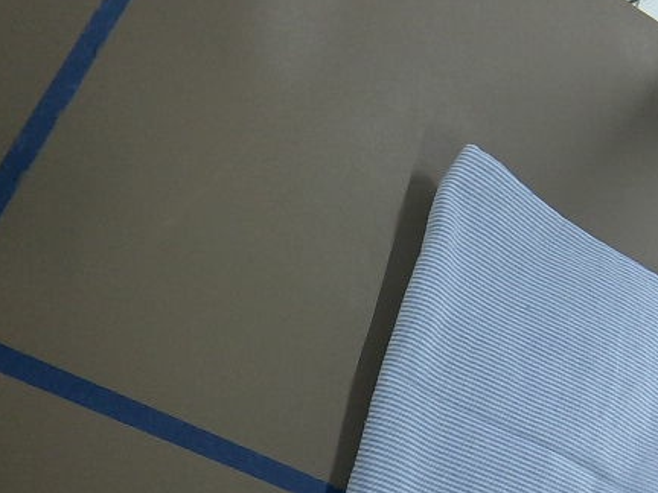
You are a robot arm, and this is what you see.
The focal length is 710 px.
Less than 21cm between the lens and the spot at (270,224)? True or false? false
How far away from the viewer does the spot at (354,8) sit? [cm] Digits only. 39.2
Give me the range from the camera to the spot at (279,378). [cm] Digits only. 32.2
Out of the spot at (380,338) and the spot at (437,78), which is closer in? spot at (380,338)
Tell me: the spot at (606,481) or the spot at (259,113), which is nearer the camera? spot at (259,113)
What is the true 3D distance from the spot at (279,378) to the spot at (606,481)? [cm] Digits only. 21.0
